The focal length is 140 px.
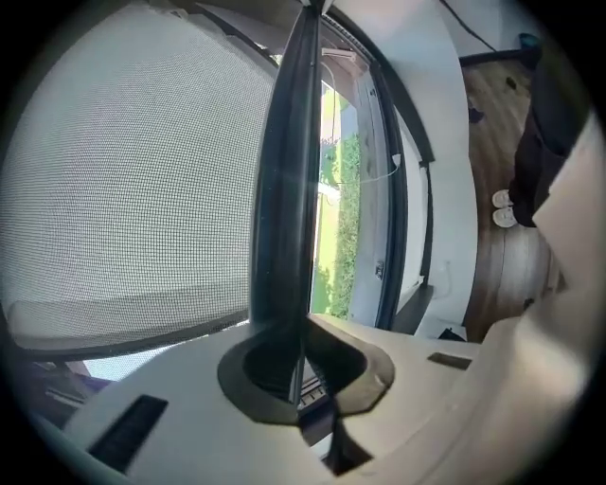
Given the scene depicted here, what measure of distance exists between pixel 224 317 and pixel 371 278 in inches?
14.45

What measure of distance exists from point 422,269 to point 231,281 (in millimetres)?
1083

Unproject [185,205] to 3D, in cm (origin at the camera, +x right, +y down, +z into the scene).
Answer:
(-23.4, -7.1, 23.2)

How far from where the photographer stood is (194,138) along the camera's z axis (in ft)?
0.723

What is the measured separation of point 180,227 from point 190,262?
0.074 m

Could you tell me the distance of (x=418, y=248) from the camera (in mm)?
730

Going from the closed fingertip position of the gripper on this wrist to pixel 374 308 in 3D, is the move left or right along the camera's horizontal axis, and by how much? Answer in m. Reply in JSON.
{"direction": "right", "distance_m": 0.154}

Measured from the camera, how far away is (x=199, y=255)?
0.867 ft

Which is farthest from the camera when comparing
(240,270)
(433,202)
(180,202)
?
(433,202)

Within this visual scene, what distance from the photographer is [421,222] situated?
2.456 feet

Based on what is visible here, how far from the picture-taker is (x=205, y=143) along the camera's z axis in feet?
0.797

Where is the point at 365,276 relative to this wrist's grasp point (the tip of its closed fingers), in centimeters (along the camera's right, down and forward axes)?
(14.2, 3.2, 21.9)

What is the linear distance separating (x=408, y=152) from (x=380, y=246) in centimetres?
79.3

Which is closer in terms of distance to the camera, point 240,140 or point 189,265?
point 189,265

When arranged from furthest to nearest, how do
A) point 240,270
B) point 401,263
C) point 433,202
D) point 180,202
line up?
point 433,202 → point 240,270 → point 401,263 → point 180,202

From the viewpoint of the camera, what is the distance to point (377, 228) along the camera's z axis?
1.002 ft

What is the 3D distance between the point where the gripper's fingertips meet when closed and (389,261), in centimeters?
23.8

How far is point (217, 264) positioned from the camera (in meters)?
0.300

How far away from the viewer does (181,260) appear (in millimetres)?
234

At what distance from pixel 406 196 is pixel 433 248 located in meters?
0.827

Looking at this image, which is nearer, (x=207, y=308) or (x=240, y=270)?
(x=207, y=308)

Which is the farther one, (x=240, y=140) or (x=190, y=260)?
(x=240, y=140)

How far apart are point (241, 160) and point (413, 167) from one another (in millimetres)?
938

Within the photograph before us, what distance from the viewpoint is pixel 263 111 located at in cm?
34.6

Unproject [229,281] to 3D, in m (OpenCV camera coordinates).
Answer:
(-0.183, 0.101, 0.326)

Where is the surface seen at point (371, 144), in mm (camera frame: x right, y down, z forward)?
(183, -260, 322)

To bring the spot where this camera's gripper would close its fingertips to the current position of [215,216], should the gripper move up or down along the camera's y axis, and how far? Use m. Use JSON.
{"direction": "up", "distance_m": 0.109}
